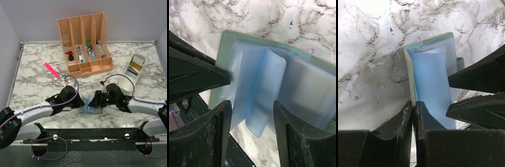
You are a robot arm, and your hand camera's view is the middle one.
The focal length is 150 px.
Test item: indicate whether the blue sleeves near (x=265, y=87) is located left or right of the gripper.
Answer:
Right
